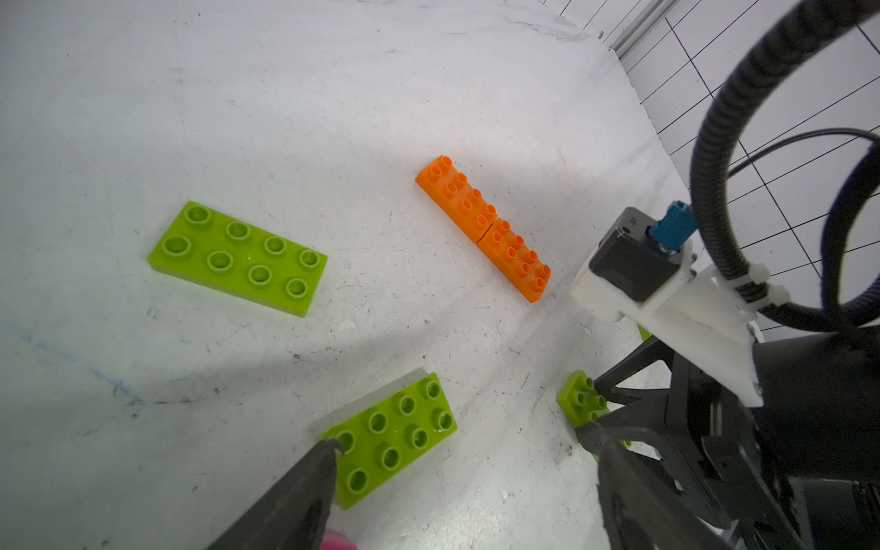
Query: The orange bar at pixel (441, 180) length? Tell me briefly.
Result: It measures roughly 6.1 centimetres.
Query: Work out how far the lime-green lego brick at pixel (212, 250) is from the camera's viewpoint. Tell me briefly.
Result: Roughly 13.6 centimetres from the viewpoint.
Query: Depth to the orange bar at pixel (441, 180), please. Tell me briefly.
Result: Somewhere near 23.1 centimetres.
